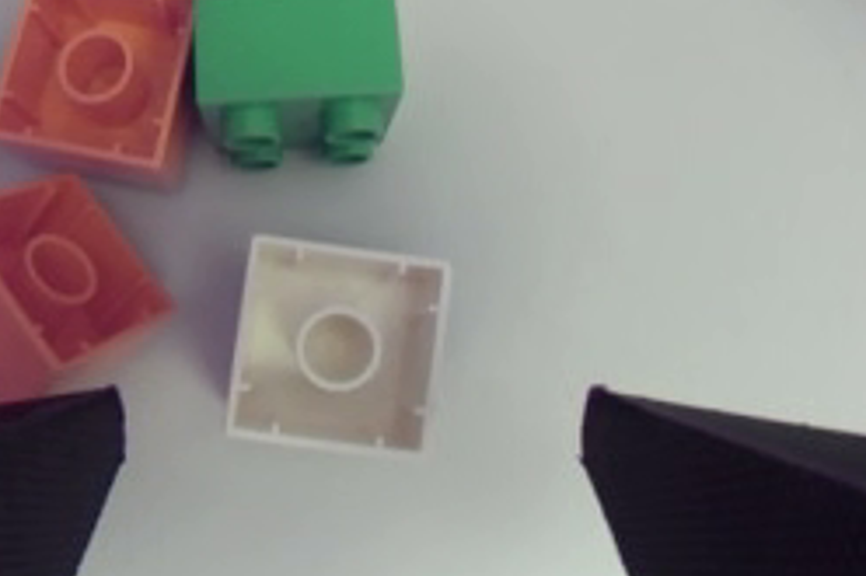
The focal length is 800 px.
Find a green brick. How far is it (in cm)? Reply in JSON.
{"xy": [298, 47], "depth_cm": 11.9}
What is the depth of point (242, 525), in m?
0.135
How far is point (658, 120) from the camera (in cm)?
15.5
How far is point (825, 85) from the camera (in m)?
0.161
